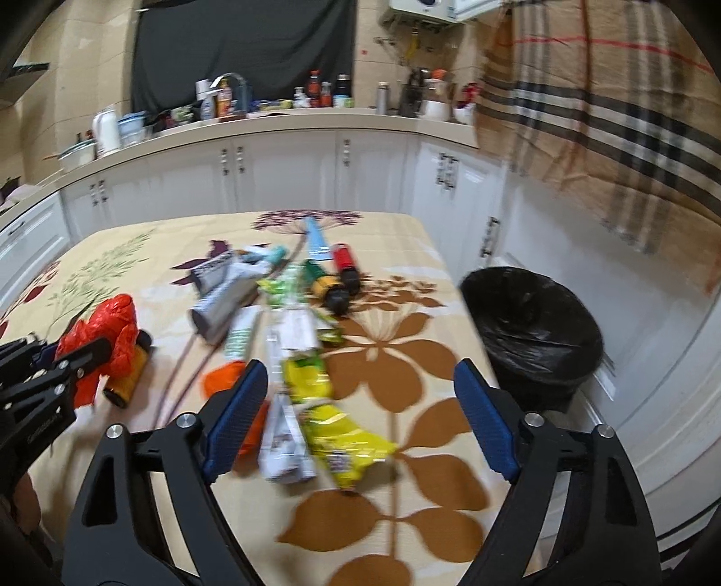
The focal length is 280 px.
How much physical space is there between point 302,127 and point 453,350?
1052 mm

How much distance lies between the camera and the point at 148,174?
2.934ft

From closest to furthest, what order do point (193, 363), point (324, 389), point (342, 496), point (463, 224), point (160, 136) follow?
point (342, 496)
point (324, 389)
point (193, 363)
point (463, 224)
point (160, 136)

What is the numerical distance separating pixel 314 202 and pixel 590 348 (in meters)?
1.127

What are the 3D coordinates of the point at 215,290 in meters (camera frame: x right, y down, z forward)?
(-0.124, 0.000, 0.212)

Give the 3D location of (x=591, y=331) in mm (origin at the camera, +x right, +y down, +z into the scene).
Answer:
(390, 69, 349)

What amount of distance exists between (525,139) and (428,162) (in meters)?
0.624

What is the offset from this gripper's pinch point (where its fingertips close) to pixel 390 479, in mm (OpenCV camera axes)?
(15, 71, 2)

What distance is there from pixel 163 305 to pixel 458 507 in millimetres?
312

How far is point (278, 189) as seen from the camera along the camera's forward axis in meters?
1.098

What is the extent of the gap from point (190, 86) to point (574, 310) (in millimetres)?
2057

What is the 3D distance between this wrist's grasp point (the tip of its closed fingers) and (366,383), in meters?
0.066

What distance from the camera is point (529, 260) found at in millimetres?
554

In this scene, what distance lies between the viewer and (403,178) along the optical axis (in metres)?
1.163

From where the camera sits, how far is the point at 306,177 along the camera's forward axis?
109.3cm

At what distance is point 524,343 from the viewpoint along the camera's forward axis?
451 millimetres

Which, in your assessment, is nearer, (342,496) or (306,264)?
(342,496)

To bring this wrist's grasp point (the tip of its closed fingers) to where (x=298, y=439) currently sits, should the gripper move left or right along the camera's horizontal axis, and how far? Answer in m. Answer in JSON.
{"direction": "left", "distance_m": 0.036}

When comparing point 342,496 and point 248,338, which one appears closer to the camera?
point 342,496

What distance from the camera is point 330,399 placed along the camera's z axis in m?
0.176

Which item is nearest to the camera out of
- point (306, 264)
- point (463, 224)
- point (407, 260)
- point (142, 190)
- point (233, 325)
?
point (233, 325)

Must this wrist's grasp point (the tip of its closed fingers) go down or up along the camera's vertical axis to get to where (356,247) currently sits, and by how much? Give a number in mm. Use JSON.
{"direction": "up", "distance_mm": 91}

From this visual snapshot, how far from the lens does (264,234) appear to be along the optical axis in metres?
0.378

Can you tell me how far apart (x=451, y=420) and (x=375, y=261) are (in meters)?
0.205

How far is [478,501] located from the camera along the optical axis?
0.115 metres

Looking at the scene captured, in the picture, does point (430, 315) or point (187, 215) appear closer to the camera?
point (430, 315)

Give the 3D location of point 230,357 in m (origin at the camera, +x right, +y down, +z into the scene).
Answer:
(-0.098, 0.049, 0.185)
